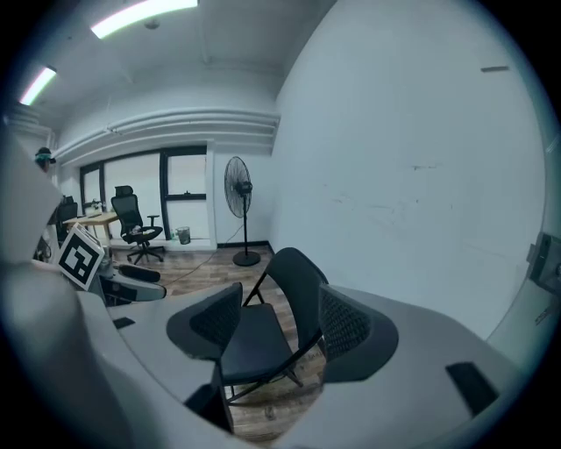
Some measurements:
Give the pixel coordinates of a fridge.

I can't spot any fridge.

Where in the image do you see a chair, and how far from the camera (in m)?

(x=264, y=325), 0.6 m

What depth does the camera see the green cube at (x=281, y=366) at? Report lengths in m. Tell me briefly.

The camera can't see the green cube from here.

